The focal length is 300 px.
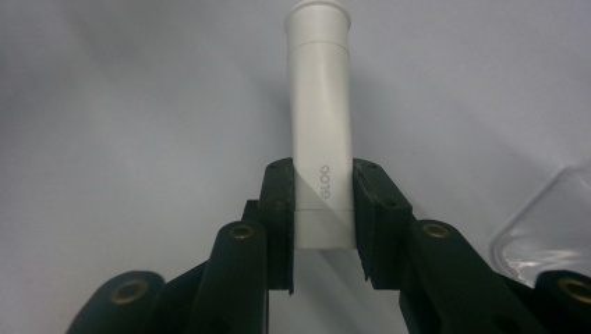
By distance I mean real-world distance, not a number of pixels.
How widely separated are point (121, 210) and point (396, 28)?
0.16 meters

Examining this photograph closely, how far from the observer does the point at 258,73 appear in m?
0.16

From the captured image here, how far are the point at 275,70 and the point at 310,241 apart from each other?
0.330ft

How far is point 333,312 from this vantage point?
0.373 feet

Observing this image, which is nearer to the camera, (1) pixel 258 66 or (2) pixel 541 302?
(2) pixel 541 302

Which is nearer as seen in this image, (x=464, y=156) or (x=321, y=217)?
(x=321, y=217)

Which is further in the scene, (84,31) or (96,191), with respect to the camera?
(84,31)

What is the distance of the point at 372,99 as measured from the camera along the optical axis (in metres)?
0.14

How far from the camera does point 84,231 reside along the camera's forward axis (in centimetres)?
13.3

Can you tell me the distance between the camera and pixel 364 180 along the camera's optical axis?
0.281 feet

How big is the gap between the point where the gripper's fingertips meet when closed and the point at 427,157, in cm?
5.4

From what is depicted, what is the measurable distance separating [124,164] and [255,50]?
0.09 metres

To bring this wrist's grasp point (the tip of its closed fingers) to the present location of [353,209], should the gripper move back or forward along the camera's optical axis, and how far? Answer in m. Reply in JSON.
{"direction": "back", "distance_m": 0.024}

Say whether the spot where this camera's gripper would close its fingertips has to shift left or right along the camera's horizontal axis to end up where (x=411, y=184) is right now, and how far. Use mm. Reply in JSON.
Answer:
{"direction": "right", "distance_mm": 41}

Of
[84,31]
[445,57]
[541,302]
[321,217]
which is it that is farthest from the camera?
[84,31]

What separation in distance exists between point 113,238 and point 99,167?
37mm

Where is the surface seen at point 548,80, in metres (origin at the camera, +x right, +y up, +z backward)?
(0.119, 0.041, -0.141)

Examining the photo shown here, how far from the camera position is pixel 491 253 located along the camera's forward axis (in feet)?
0.38

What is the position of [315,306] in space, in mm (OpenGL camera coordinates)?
(8, -54, -115)

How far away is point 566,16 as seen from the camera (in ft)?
0.50

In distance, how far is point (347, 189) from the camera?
0.09 m

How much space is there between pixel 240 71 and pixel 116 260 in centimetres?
10.6

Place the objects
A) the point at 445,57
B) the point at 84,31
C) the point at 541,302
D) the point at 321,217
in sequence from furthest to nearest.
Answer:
1. the point at 84,31
2. the point at 445,57
3. the point at 321,217
4. the point at 541,302

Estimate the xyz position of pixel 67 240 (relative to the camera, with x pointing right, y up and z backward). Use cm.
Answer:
(-10.0, -3.2, -13.3)

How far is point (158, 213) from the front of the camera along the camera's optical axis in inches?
5.26

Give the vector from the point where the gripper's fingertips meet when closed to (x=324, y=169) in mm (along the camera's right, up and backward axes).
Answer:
(0, 6, 23)

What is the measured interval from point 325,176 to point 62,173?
133 mm
